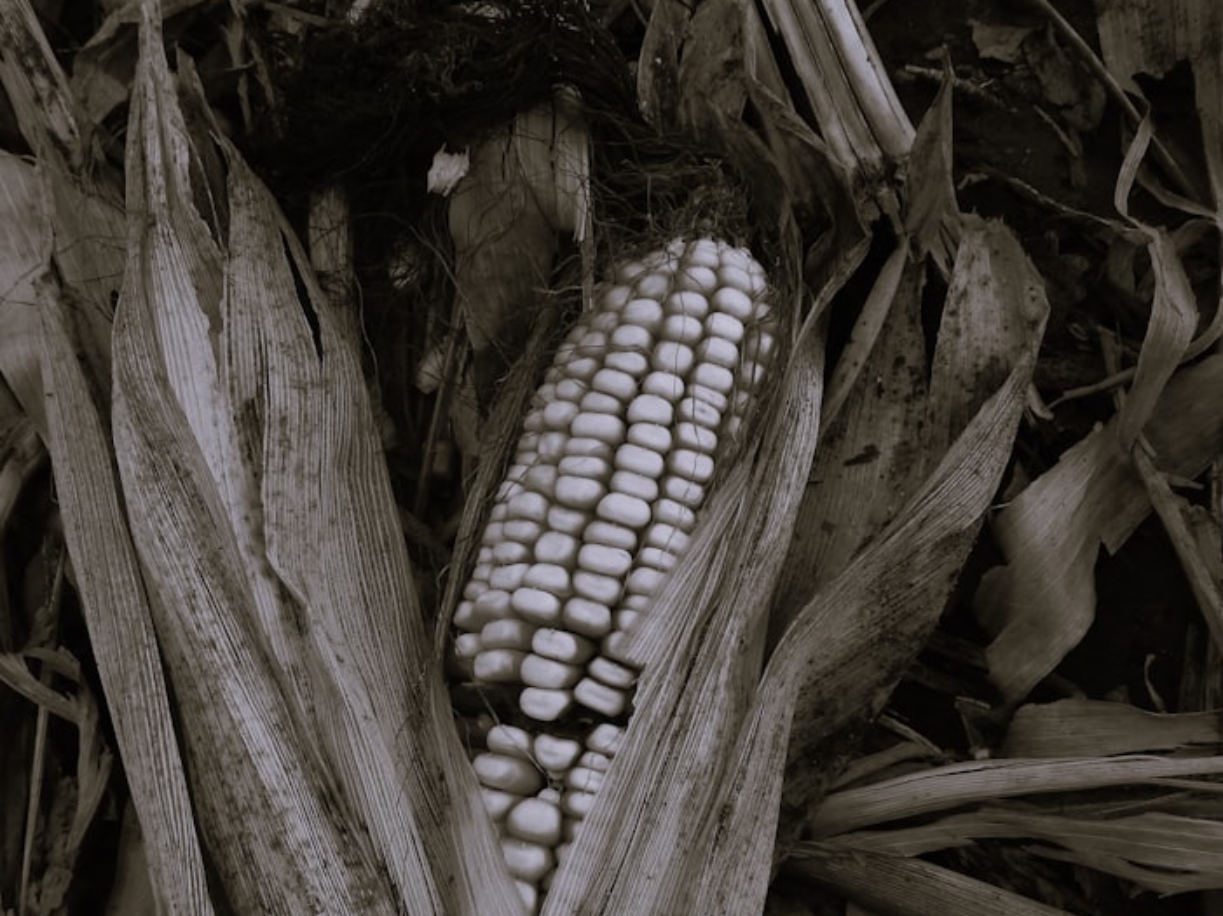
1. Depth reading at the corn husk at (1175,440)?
337 millimeters
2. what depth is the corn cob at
293 millimeters
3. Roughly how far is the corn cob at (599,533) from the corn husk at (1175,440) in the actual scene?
139 millimeters
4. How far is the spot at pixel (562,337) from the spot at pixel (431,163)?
48 millimeters
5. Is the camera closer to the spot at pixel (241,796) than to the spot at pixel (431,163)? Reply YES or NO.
YES
